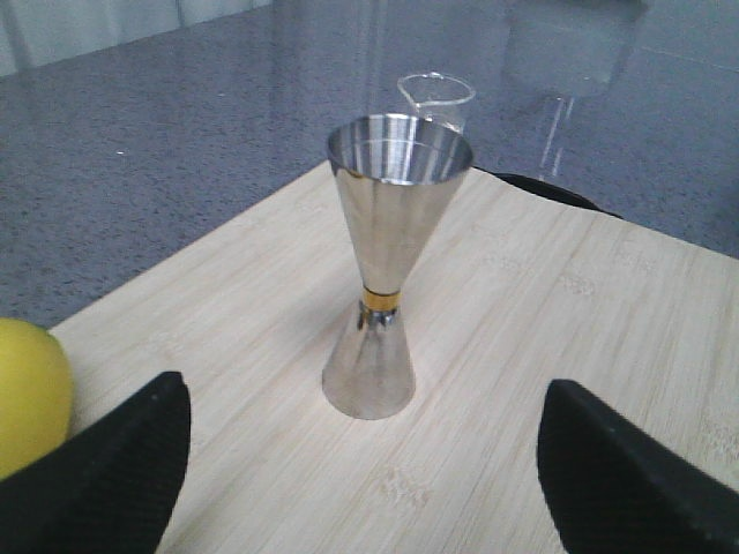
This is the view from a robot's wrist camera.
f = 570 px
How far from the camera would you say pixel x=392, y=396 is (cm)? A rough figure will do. 24
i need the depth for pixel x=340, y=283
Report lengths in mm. 301
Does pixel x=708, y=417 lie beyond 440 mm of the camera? no
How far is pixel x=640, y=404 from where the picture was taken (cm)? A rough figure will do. 25
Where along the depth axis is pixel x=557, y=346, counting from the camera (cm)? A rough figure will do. 28
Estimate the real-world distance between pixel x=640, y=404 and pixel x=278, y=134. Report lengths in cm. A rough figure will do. 33
